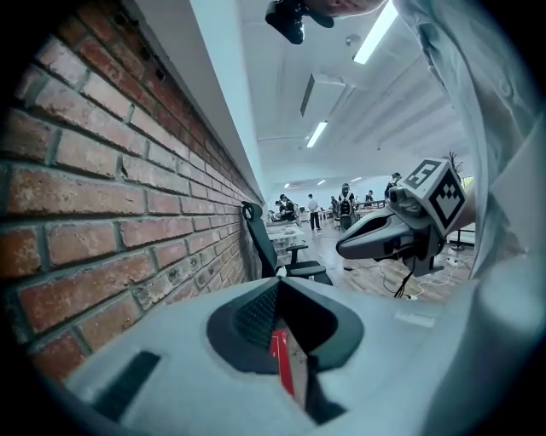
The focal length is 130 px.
- Point (301, 186) is how far from the camera (meters)?
= 4.98
- Which is the closer of the two, point (197, 183) or point (295, 259)?
= point (197, 183)
- So how far away from us is point (370, 167) in this picture (meters)?
= 4.09
- In terms of distance to the camera, which is greater: point (305, 226) or point (299, 108)?
= point (305, 226)
- Say whether point (305, 99) is located less than 3 m from the camera that shot this. (Y/N)
= Y
- Measure point (305, 99) to point (305, 226), straight line. [meters]
= 4.37
